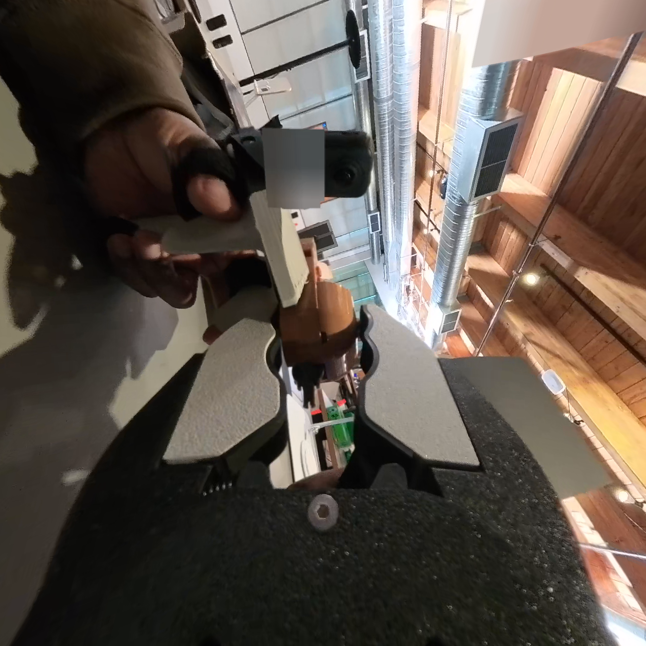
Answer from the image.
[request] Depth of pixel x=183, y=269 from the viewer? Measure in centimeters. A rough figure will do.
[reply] 19
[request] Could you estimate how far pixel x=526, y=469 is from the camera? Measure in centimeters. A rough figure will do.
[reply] 6
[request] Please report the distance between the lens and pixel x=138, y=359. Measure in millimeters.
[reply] 181
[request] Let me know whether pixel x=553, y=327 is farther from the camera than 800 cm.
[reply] No
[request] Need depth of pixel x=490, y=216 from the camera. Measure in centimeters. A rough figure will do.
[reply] 382
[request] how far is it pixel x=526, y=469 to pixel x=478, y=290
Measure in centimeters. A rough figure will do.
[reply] 517
